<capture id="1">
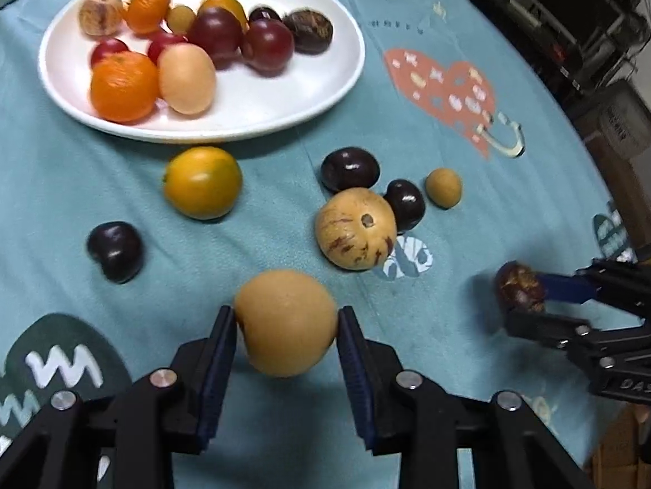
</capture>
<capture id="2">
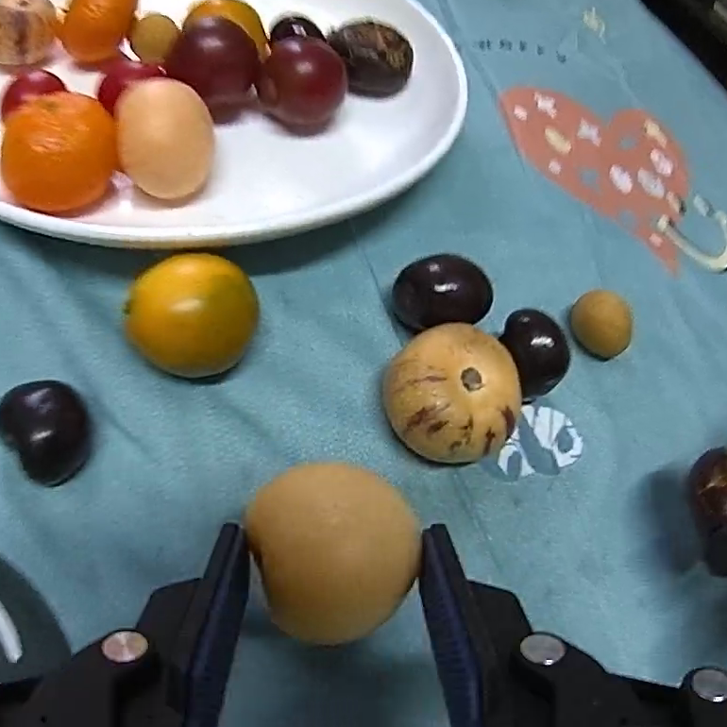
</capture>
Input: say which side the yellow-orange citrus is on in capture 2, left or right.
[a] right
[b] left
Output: [b] left
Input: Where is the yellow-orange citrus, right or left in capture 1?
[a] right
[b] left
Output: [b] left
